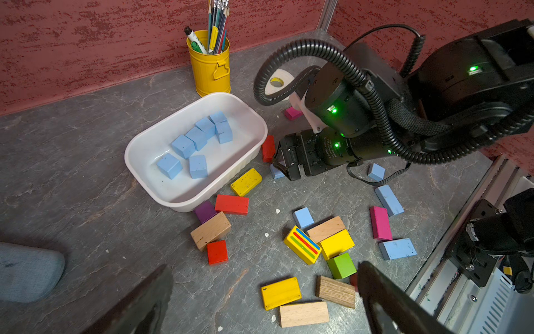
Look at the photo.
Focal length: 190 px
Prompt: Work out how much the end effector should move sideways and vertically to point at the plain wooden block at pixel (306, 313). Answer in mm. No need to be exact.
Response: 63 right, 227 down

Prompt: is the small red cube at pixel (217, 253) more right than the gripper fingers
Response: No

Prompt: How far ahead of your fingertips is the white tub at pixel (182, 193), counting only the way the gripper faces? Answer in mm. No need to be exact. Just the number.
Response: 235

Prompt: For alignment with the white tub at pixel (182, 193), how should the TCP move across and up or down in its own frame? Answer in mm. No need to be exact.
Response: 157 left, 118 down

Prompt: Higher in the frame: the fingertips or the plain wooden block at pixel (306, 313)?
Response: The fingertips

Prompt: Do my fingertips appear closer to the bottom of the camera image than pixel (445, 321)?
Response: No

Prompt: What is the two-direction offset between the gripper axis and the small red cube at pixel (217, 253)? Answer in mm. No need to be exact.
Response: 73 left, 159 down

